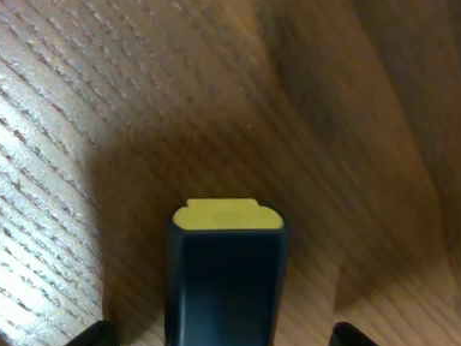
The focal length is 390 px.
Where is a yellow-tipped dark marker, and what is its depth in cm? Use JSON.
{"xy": [226, 232], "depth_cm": 7.2}
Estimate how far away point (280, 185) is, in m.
0.088
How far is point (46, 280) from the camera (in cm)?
8.9
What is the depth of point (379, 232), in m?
0.097
